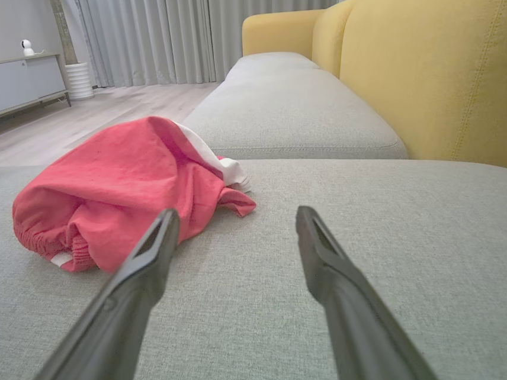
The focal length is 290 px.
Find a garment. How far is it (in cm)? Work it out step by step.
Pixel: (144, 168)
Edges: (18, 239), (214, 155)
Span in pixels = √((214 − 18)² + (239 − 155)²) = 213 px
Real span ≈ 18.8 cm
Distance = focal length × real span ÷ span in pixels = 290 × 18.8 ÷ 213 = 25.6 cm
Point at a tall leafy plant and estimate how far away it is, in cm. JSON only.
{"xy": [68, 46], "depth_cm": 306.0}
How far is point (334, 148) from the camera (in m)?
0.594
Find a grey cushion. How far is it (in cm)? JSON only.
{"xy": [281, 111], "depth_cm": 72.5}
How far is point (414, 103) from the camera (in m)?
0.648
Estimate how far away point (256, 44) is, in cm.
267.7
